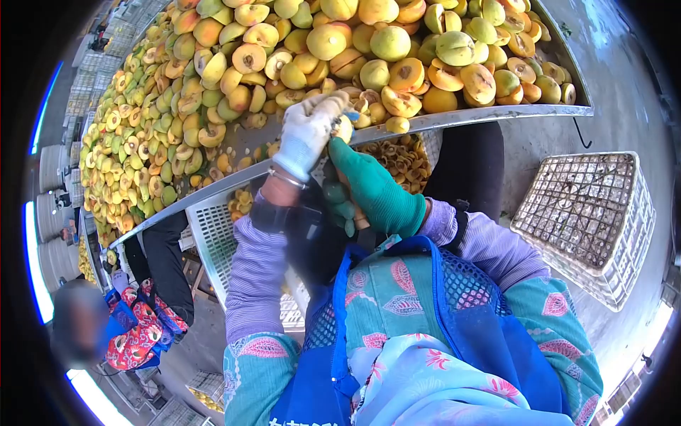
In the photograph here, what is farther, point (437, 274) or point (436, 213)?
point (436, 213)

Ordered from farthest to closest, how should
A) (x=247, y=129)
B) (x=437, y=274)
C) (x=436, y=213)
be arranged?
1. (x=247, y=129)
2. (x=436, y=213)
3. (x=437, y=274)

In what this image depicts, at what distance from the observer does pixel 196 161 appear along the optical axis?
0.383m

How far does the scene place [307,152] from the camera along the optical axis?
0.760 feet

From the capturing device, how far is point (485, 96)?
0.817 ft

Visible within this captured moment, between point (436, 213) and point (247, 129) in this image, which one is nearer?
point (436, 213)

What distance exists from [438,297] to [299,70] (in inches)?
14.59

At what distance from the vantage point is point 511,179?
0.666m

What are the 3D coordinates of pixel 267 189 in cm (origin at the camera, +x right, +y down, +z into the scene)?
(-10.8, -3.1, 24.6)

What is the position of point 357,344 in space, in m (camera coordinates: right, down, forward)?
(0.000, 0.126, 0.186)

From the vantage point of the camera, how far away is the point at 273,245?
0.854 ft

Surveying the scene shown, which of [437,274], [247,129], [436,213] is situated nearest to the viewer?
[437,274]

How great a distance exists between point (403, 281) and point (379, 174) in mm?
119

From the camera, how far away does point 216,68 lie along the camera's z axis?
25.1cm

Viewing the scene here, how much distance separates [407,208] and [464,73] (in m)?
0.225

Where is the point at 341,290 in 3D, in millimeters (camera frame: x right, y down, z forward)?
(-16, 75, 208)

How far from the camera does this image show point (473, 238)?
0.240 m

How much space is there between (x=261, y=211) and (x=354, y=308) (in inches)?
6.14

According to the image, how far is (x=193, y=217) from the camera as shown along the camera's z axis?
60.1cm

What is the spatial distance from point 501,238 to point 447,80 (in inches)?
9.17

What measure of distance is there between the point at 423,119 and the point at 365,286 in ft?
0.787

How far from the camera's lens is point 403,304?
0.690 ft
